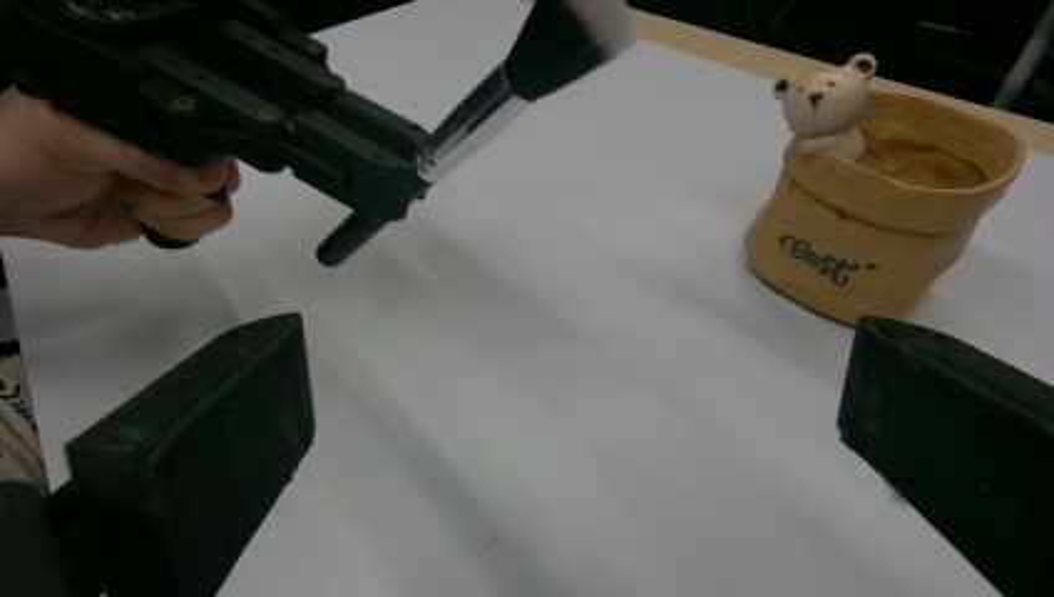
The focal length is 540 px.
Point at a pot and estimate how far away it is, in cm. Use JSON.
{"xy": [871, 207], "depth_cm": 20.1}
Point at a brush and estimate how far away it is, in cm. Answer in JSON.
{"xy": [518, 75], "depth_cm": 13.6}
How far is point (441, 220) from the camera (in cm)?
32.2
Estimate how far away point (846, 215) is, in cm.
21.0
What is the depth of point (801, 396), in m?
0.220
